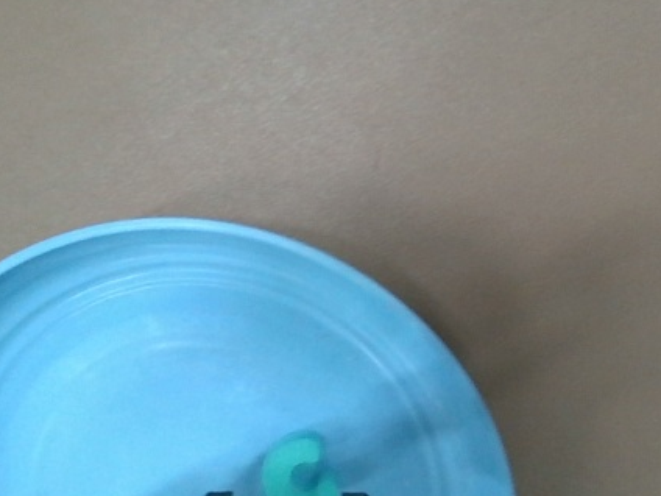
**How far apart, point to point, are pixel [560, 125] and the blue plate near [53, 370]?**
17.6 cm

**Range to the blue plate near [53, 370]?**
18.8 cm

**How far would I have to move to get from pixel [521, 114] to pixel [133, 162] in a straight line?**
12.0 cm

